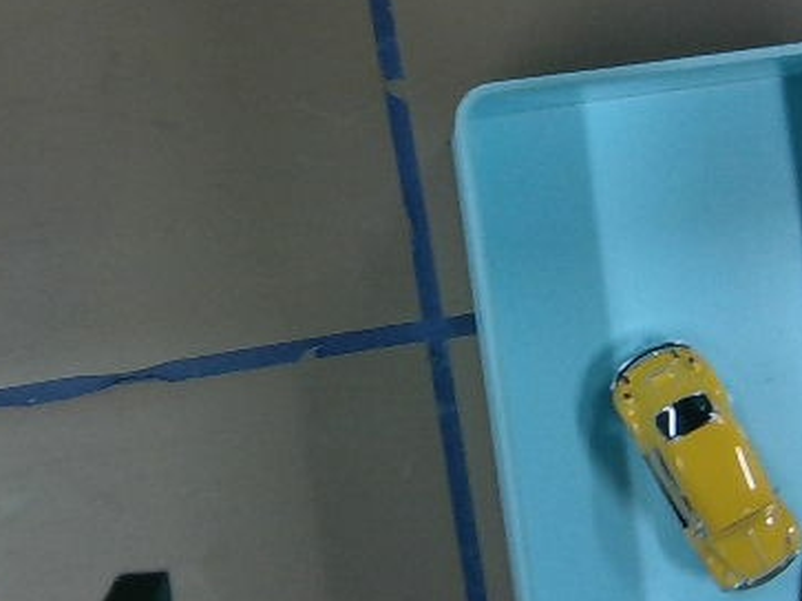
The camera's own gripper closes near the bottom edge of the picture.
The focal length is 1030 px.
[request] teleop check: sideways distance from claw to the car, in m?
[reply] right 0.105
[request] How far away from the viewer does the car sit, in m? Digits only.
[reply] 0.458
